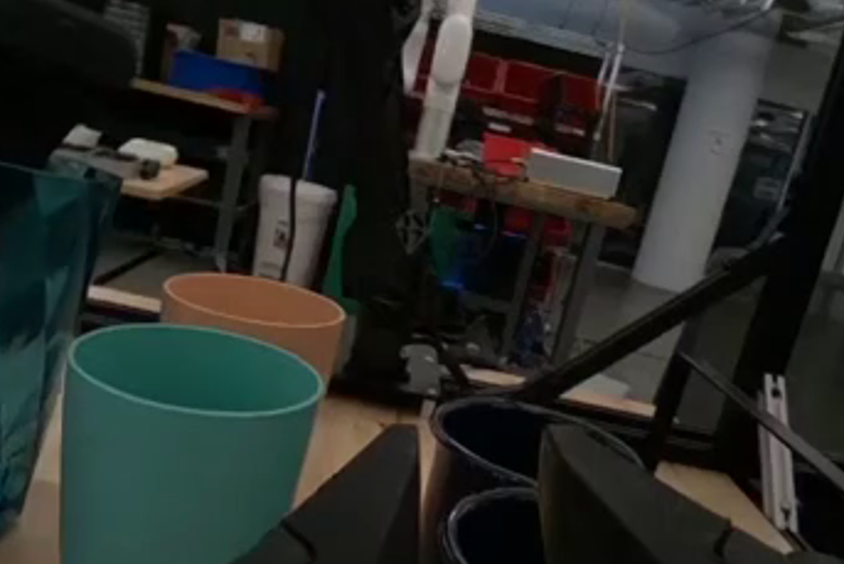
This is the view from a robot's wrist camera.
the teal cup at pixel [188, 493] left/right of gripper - Left.
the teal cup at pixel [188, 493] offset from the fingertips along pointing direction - 0.096 m.
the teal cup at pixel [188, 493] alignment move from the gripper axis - Left: 0.075 m / down: 0.063 m.
